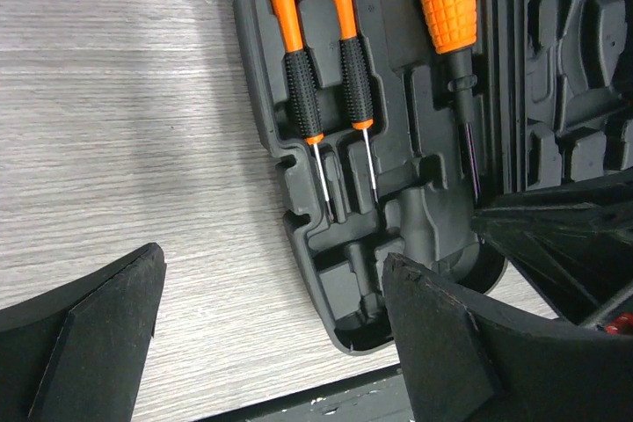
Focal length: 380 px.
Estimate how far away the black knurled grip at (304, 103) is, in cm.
17.9
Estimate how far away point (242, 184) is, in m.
0.218
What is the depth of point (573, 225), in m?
0.174
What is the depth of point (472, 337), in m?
0.080
